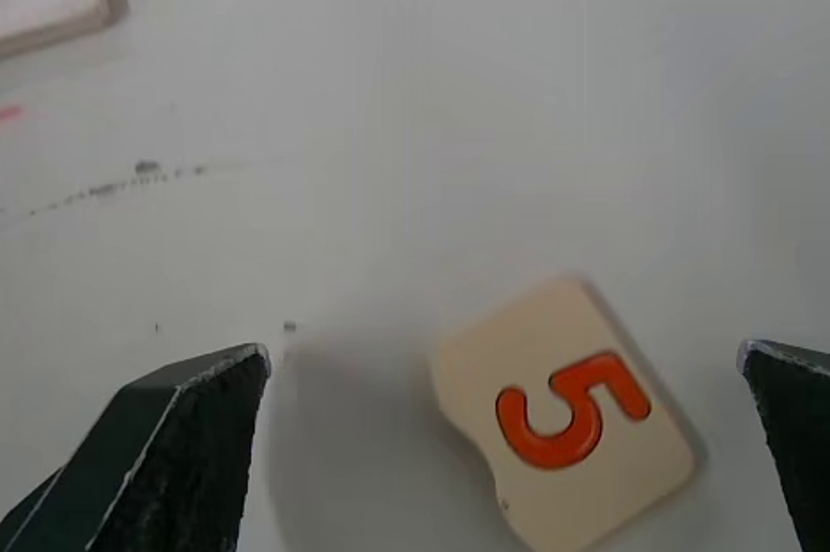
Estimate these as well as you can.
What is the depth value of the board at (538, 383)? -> About 103 mm
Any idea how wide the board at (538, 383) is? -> About 27 mm
